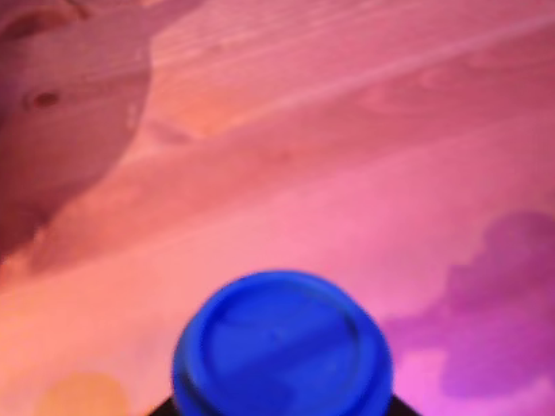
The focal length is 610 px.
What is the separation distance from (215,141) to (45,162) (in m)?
0.09

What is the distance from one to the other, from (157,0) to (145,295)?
0.588 feet

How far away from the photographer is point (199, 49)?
1.158ft

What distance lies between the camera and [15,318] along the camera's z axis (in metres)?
0.28

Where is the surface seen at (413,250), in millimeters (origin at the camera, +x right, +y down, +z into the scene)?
(68, 22, 310)

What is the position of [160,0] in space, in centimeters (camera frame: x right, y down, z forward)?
(-6.9, -12.1, 36.5)

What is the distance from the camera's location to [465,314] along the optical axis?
0.979ft

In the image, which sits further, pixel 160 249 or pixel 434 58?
pixel 434 58

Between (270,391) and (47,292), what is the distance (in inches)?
9.28

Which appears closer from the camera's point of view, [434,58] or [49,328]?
[49,328]

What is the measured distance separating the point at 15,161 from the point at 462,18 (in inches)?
10.40

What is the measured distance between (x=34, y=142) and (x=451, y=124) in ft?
0.73

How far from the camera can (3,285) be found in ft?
0.95

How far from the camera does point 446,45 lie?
1.192 feet

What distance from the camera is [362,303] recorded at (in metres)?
0.30

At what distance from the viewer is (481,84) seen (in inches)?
13.90

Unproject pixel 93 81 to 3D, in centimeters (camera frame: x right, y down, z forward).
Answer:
(-10.1, -7.0, 33.9)

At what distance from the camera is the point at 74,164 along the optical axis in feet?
1.04

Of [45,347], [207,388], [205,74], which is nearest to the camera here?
[207,388]

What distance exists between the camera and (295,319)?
0.09 m

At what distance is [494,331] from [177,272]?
155mm

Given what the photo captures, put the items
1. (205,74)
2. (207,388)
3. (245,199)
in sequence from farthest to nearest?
(205,74), (245,199), (207,388)
